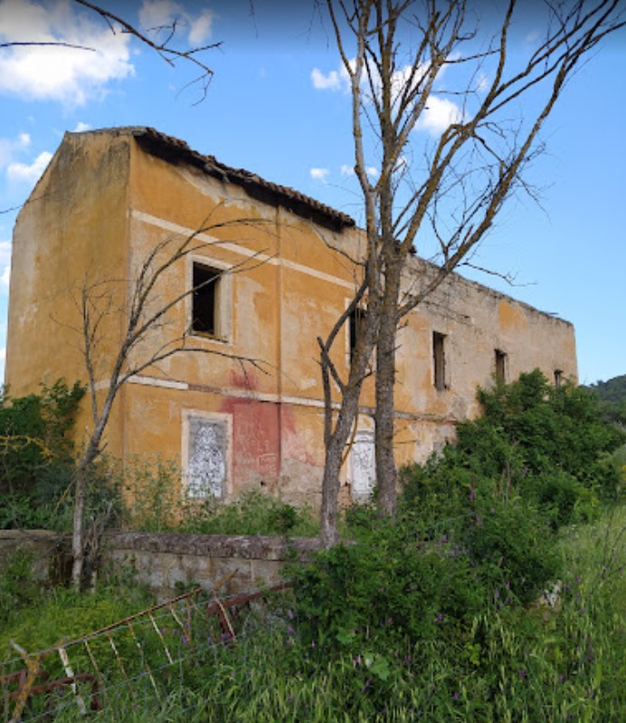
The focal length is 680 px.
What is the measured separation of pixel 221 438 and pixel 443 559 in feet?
24.9

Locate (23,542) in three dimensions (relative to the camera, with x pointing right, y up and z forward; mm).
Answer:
(-3275, -2050, 7660)

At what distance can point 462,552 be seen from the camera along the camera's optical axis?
4.67 meters

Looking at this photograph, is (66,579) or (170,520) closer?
(66,579)

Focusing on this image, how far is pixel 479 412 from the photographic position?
17.9 metres

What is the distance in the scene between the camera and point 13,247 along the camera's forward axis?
46.6 ft

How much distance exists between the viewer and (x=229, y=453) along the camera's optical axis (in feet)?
37.7

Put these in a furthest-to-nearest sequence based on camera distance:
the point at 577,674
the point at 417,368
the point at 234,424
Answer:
1. the point at 417,368
2. the point at 234,424
3. the point at 577,674

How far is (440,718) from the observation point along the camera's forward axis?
11.4 ft

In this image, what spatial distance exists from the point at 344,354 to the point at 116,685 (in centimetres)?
1062

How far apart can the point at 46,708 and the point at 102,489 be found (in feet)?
17.3

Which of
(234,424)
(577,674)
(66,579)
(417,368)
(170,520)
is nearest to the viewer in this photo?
(577,674)

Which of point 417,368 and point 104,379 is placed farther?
point 417,368

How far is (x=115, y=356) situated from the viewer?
34.5ft

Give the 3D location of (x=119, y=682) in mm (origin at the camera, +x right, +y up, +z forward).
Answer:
(-1142, -1899, 3998)

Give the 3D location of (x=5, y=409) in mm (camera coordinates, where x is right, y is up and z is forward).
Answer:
(-4944, -772, 10883)

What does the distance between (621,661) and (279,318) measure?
31.4 ft

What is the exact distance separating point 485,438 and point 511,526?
1174 cm

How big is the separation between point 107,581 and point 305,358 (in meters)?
6.61

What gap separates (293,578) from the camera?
4.06 metres

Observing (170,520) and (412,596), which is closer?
(412,596)

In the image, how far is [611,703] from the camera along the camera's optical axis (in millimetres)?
3439

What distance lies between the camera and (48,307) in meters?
12.5
